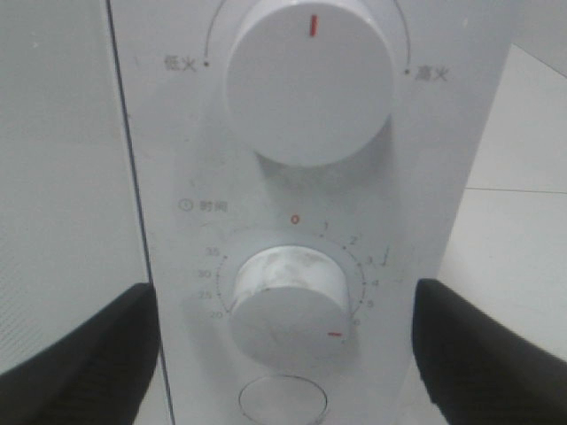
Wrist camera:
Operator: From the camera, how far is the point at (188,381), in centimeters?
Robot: 16.9 cm
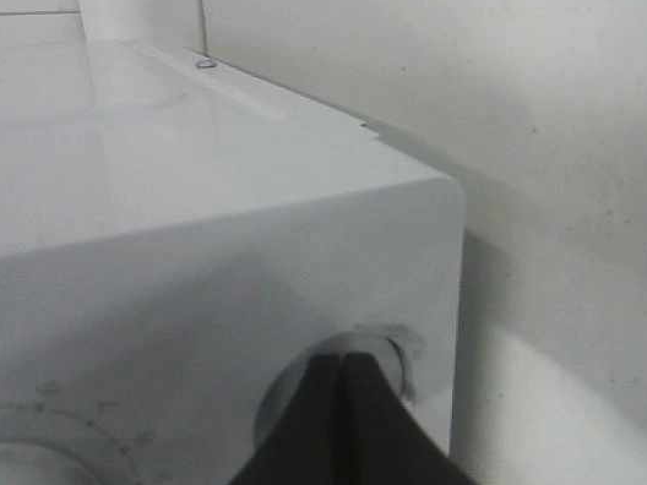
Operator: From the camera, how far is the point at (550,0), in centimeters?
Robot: 11.2 cm
